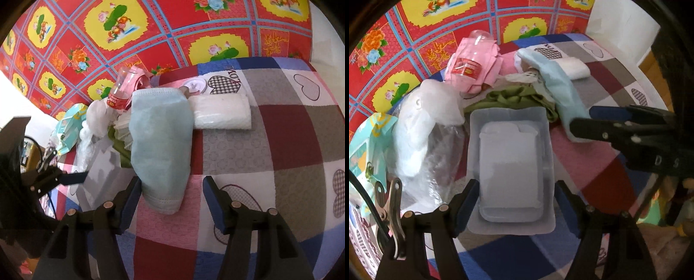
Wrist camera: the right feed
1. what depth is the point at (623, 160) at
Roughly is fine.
About 5 inches.
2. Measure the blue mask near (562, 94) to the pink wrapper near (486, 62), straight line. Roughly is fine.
About 4 inches.
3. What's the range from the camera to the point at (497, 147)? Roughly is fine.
About 4 inches.
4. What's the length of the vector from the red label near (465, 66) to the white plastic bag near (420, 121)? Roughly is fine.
About 3 inches.
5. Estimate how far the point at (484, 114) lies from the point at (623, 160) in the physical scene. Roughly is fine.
About 7 inches.
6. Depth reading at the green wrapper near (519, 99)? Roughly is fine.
About 4 inches.
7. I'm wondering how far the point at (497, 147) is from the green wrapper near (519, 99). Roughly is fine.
About 2 inches.
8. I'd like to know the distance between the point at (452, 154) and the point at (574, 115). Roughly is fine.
About 5 inches.
